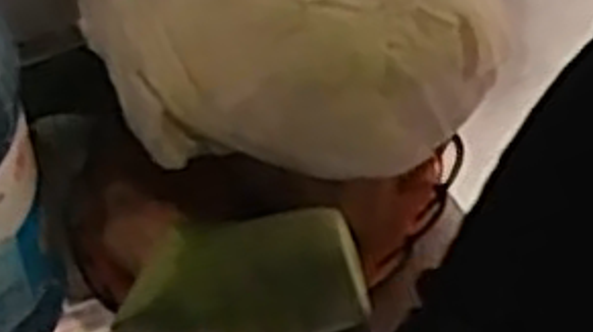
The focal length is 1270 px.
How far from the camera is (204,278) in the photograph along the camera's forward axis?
546mm

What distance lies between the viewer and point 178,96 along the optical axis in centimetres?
54.4

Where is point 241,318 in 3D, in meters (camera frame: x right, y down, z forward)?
(-0.024, 0.066, 0.549)

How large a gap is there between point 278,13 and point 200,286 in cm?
12.1

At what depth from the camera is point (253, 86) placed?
1.756 ft

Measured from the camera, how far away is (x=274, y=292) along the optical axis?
1.800 feet

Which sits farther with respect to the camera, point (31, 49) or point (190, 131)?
point (31, 49)

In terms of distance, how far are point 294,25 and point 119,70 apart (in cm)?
8.4

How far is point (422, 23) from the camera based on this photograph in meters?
0.55

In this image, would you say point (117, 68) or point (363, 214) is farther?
point (363, 214)

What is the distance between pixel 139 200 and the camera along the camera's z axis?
61.6 cm

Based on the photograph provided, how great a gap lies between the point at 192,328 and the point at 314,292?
5.5 centimetres

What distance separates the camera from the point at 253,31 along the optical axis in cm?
53.1

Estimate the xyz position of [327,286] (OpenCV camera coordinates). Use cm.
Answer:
(1.3, 5.1, 55.0)

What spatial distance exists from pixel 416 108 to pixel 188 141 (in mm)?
101

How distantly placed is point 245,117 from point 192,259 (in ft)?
0.22

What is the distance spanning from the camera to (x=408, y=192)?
2.084 feet

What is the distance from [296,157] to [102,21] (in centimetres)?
10.6

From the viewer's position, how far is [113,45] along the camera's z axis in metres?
0.55

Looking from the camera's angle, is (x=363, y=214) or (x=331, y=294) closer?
(x=331, y=294)

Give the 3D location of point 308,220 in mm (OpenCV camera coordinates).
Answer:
(5, 24, 555)
